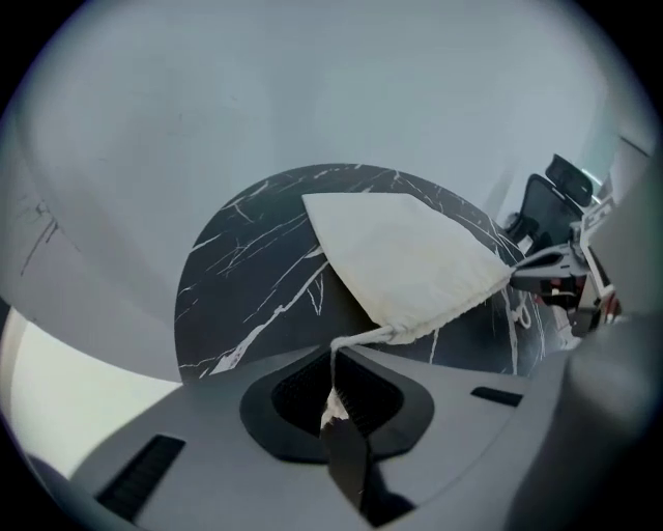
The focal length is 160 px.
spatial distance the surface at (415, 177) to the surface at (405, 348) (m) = 0.597
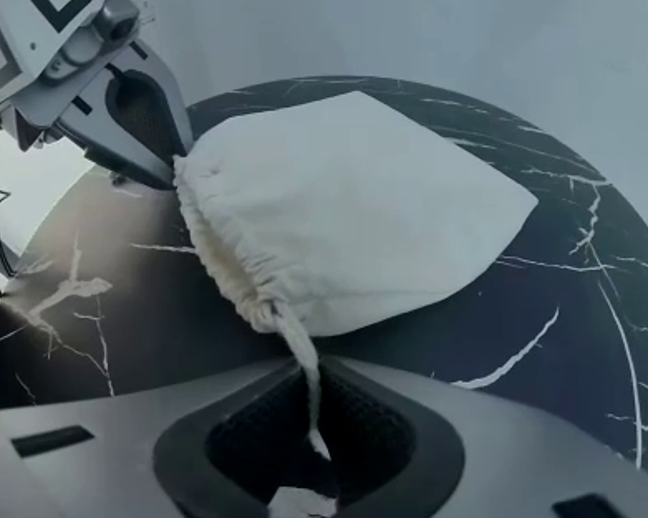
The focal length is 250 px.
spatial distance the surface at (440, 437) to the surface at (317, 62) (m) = 0.633
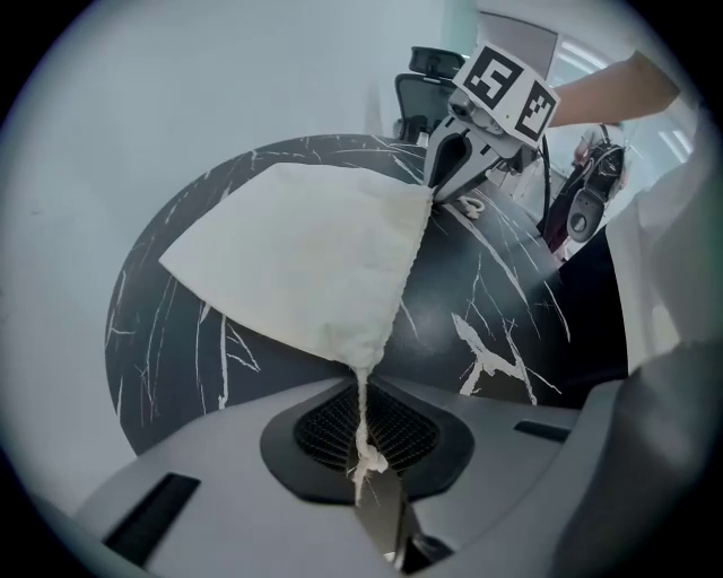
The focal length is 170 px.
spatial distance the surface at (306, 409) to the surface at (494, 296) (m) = 0.182
